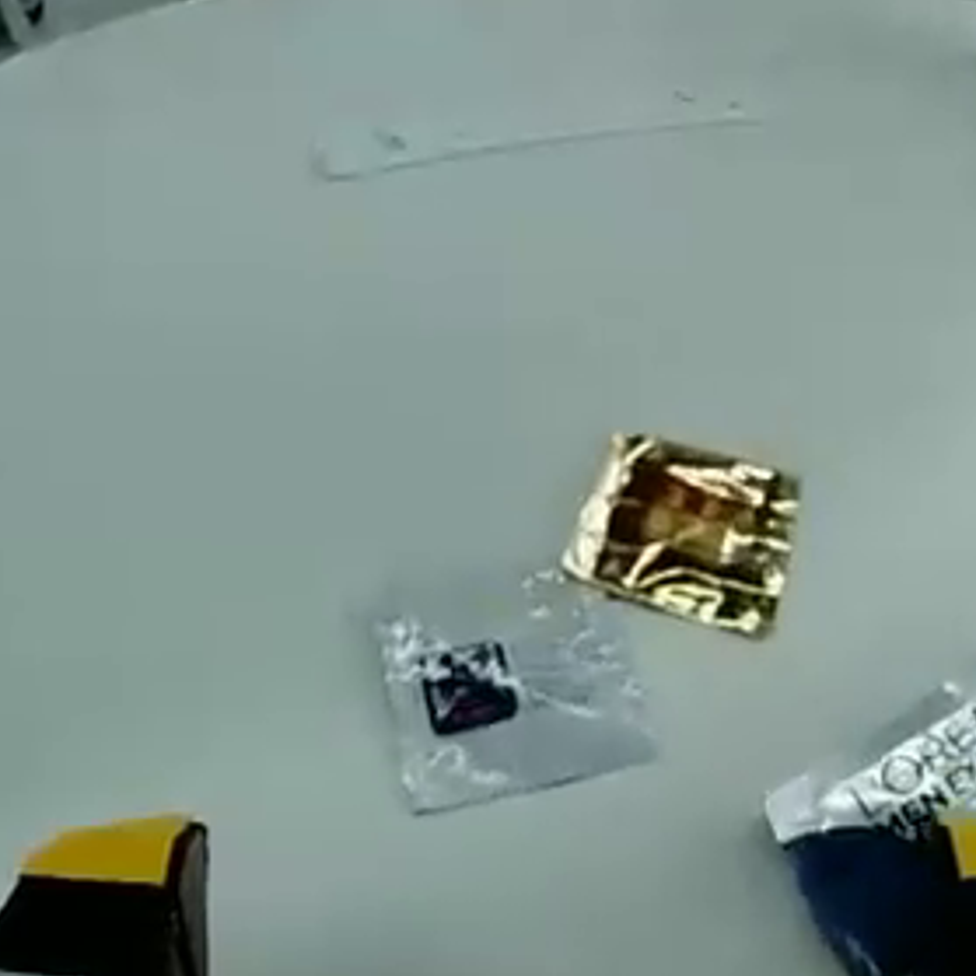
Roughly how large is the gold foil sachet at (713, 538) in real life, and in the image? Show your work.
True span ~ 6.4 cm
Opposite edges: (585, 504), (788, 558)
Span in the image = sqrt((788 - 585)**2 + (558 - 504)**2) = 210 px
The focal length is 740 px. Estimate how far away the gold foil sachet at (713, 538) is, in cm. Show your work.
Distance = focal length * true span / span in the image = 740 * 6.4 / 210 = 22.6 cm
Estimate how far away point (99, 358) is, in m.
0.26
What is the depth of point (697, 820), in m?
0.17
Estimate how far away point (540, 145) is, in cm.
37.7
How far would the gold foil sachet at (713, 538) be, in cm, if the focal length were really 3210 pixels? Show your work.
Distance = focal length * true span / span in the image = 3210 * 6.4 / 210 = 97.8 cm
